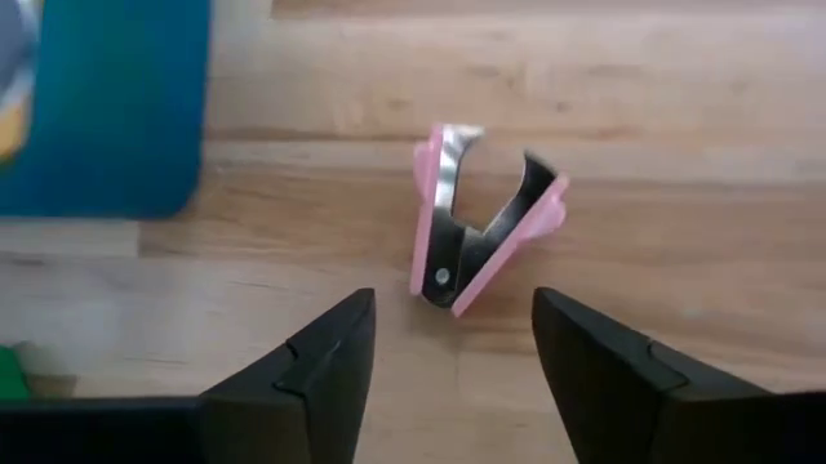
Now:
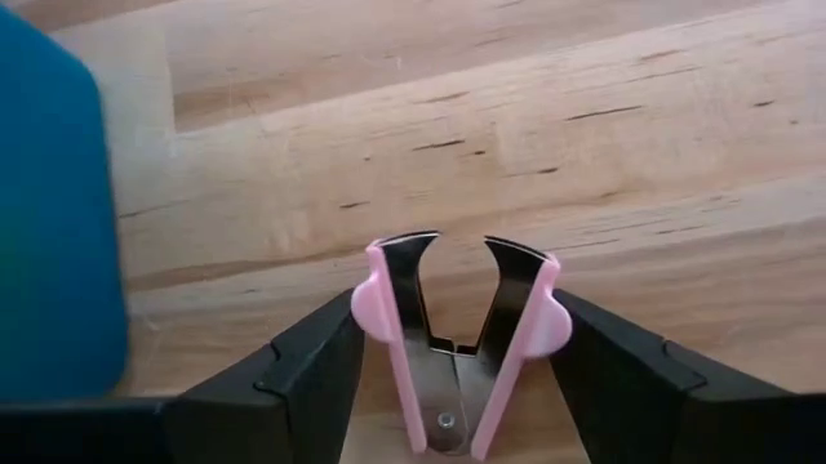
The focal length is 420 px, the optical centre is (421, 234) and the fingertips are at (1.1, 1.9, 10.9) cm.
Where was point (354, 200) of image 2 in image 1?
[402, 100]
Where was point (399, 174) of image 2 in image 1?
[441, 87]
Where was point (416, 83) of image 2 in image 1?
[468, 19]
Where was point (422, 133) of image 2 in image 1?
[466, 58]
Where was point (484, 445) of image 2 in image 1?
[464, 304]
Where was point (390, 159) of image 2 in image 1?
[436, 74]
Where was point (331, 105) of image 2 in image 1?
[398, 23]
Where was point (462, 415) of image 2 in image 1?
[456, 276]
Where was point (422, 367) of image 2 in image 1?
[439, 230]
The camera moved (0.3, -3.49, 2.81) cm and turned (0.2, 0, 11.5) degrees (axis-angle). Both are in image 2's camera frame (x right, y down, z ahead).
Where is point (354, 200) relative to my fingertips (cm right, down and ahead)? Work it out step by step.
Same point in image 1: (402, 100)
Lens distortion: small
With the camera's turn undone = (402, 100) rotated by (-0.2, 0, -11.5) degrees = (376, 108)
Parallax in y = 108 - 200 = -92 px
Pixels from centre = 108 - 234 = -126 px
Depth = (focal length * move down - pixels from centre * move ahead) / parallax = (420 * (-3.49) - (-126) * 2.81) / (-92) = (-1465.8 - (-354.06)) / (-92) = -1111.74 / (-92) = 12.1 cm
Right of the camera = (x - centre x) * depth / focal length = (354 - 421) * 12.1 / 420 = -1.9 cm
Down from the camera = (y - centre y) * depth / focal length = (200 - 234) * 12.1 / 420 = -1.0 cm
From the fingertips = (right, down, depth) - fingertips = (-1.9, -1.0, 12.1) - (1.1, 1.9, 10.9) = (-3.0, -2.9, 1.2) cm
Between the fingers? no
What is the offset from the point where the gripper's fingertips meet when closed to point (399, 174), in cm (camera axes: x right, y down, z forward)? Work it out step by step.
Same point in image 1: (441, 87)
Lens distortion: small
With the camera's turn undone = (441, 87) rotated by (-0.2, 0, -11.5) degrees = (411, 88)
Parallax in y = 88 - 174 = -86 px
Pixels from centre = 88 - 234 = -146 px
Depth = (focal length * move down - pixels from centre * move ahead) / parallax = (420 * (-3.49) - (-146) * 2.81) / (-86) = (-1465.8 - (-410.26)) / (-86) = -1055.54 / (-86) = 12.3 cm
Right of the camera = (x - centre x) * depth / focal length = (399 - 421) * 12.3 / 420 = -0.6 cm
Down from the camera = (y - centre y) * depth / focal length = (174 - 234) * 12.3 / 420 = -1.8 cm
From the fingertips = (right, down, depth) - fingertips = (-0.6, -1.8, 12.3) - (1.1, 1.9, 10.9) = (-1.7, -3.7, 1.4) cm
Between the fingers? no
